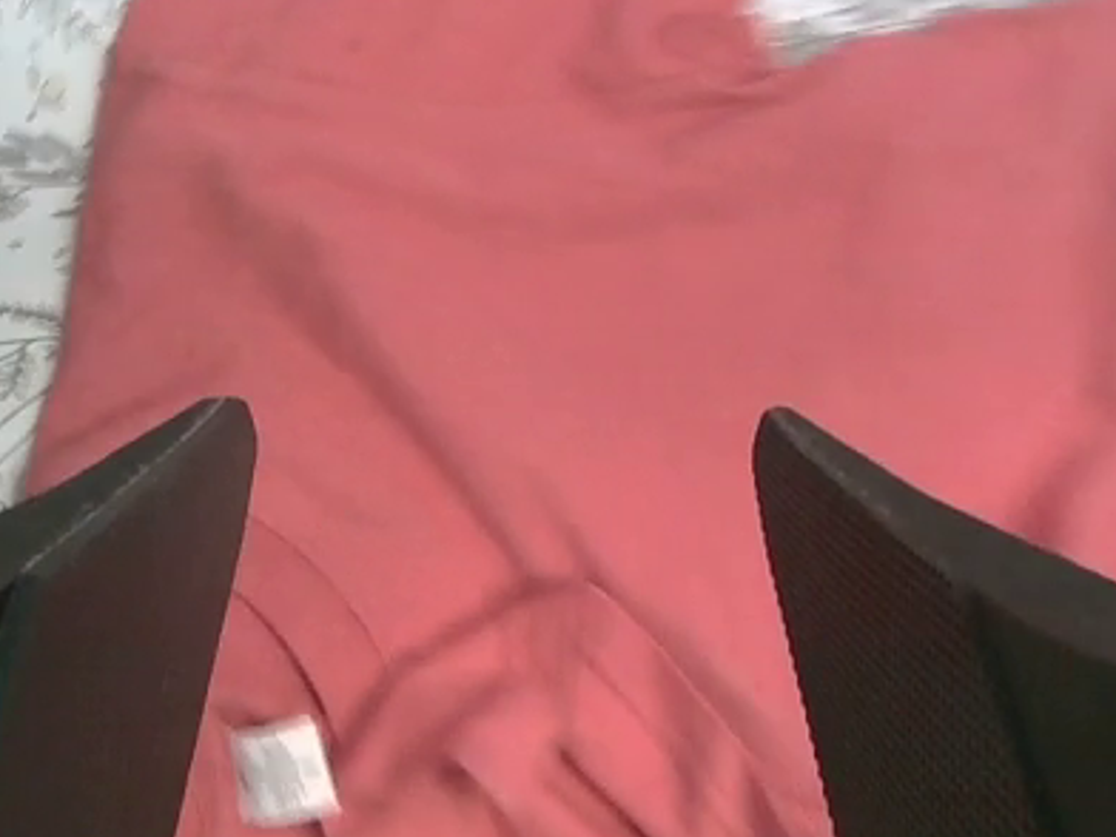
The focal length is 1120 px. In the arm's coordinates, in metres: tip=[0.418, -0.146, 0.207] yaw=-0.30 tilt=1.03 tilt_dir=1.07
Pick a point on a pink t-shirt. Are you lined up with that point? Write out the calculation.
Pink t-shirt: pixel (465, 189)
Spot straight below the gripper: (298, 425)
Gap right in the picture ≈ 0.051 m
Gap up in the picture ≈ 0.076 m
Picture right, in the arm's axes = (cos(yaw), sin(yaw)) = (cos(-0.30), sin(-0.30)) = (0.955, -0.296)
Picture up, in the arm's axes = (-sin(yaw), cos(yaw)) = (0.296, 0.955)
Move = gap right · picture right + gap up · picture up = 0.051 · (0.955, -0.296) + 0.076 · (0.296, 0.955) = (0.071, 0.057) m
Target = tip + move = (0.418, -0.146) + (0.071, 0.057) = (0.489, -0.089) m
Distance to move = √(0.071² + 0.057²) = 0.091 m
Lined up (within 0.02 m)? 0.091 ≥ 0.02, so no
